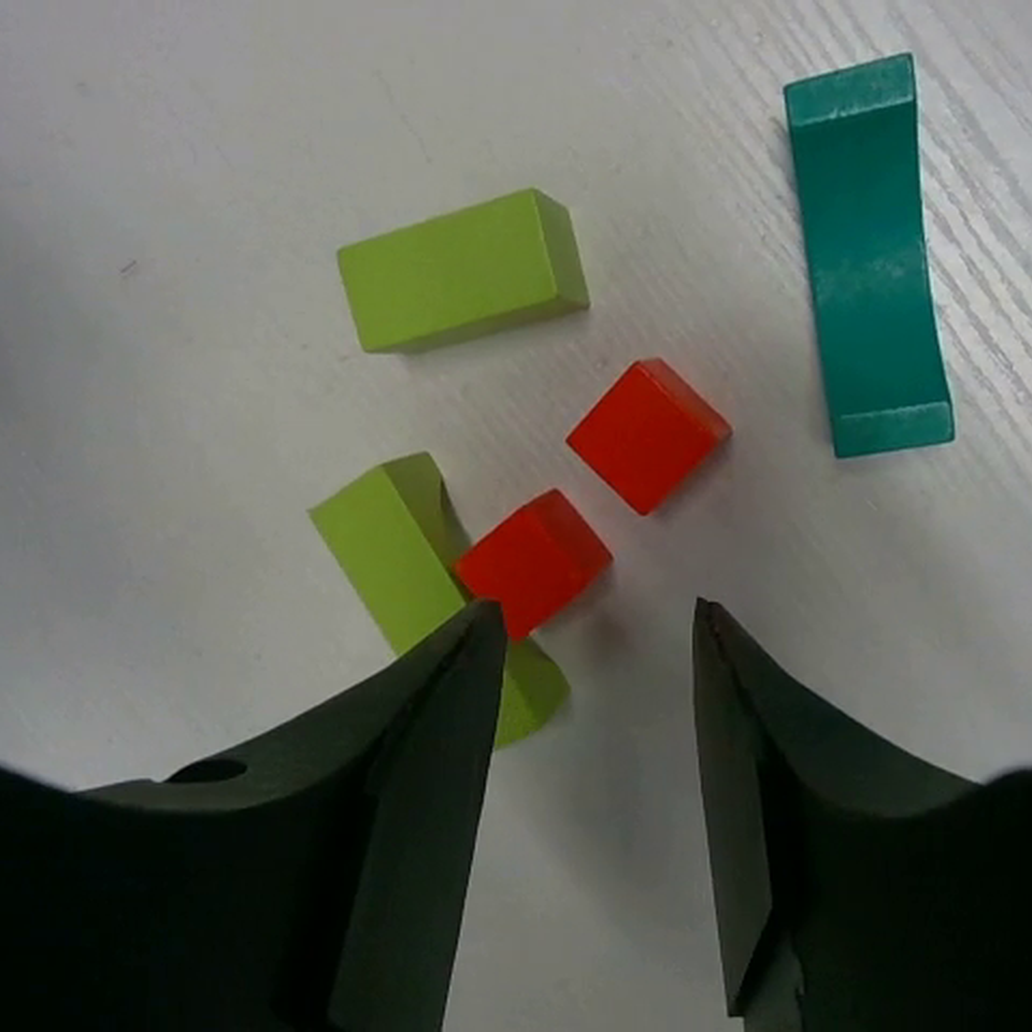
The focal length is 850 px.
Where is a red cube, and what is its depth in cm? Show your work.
Pixel: (648, 431)
Edge pixels: (606, 391), (689, 474)
Size in pixels = √((689 − 606)² + (474 − 391)²) = 117 px
True size ≈ 2.6 cm
Depth = focal length × true size ÷ size in pixels = 850 × 2.6 ÷ 117 = 18.9 cm
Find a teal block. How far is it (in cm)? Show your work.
Pixel: (854, 119)
Edge pixels: (847, 70), (897, 447)
Size in pixels = √((897 − 847)² + (447 − 70)²) = 380 px
True size ≈ 7.4 cm
Depth = focal length × true size ÷ size in pixels = 850 × 7.4 ÷ 380 = 16.6 cm
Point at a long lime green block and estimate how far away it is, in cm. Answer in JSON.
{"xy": [390, 532], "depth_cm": 20.3}
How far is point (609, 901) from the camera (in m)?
0.239
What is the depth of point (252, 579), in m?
0.244
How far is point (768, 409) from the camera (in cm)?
20.0
